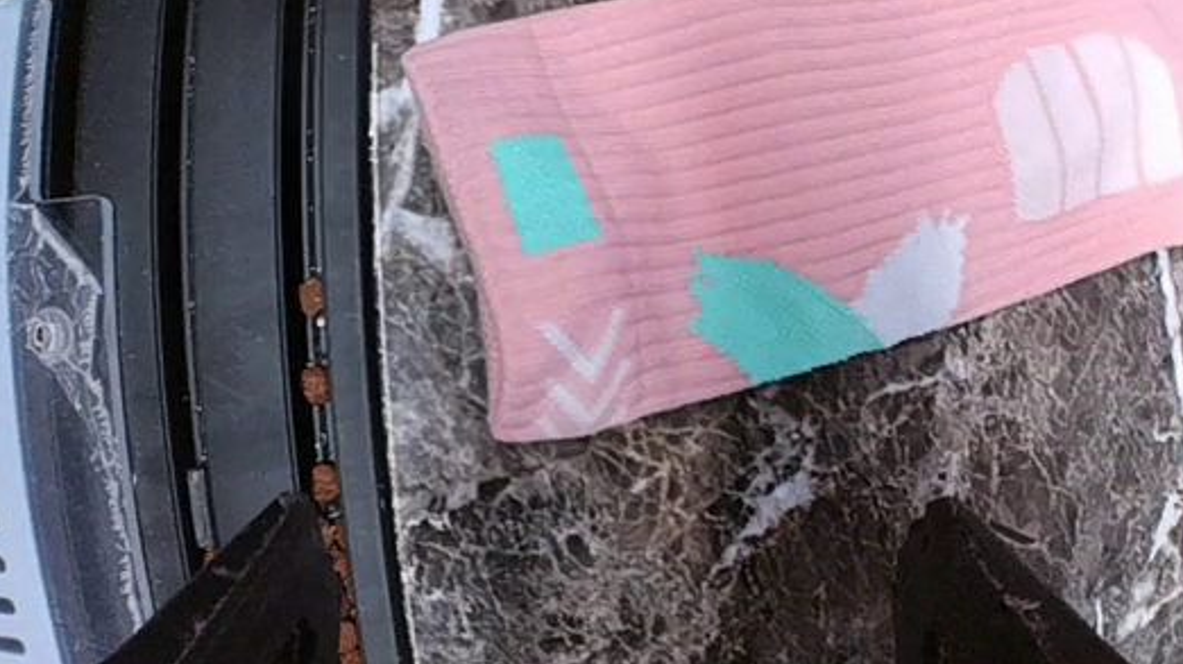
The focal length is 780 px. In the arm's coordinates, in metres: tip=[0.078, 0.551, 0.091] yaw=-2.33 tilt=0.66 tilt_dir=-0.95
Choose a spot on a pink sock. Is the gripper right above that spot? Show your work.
Pink sock: at (728, 182)
Spot straight below the gripper: (563, 437)
Gap right in the image ~ 0.032 m
Gap up in the image ~ 0.051 m
Image right, in the arm's axes = (cos(yaw), sin(yaw)) = (cos(-2.33), sin(-2.33)) = (-0.688, -0.725)
Image up, in the arm's axes = (-sin(yaw), cos(yaw)) = (0.725, -0.688)
Move = gap right * image right + gap up * image up = 0.032 * (-0.688, -0.725) + 0.051 * (0.725, -0.688) = (0.015, -0.058) m
Target = tip + move = (0.078, 0.551) + (0.015, -0.058) = (0.093, 0.493) m
Length of the move = sqrt(0.015**2 + (-0.058)**2) = 0.060 m
Lined up (within 0.02 m)? 0.060 >= 0.02, so no
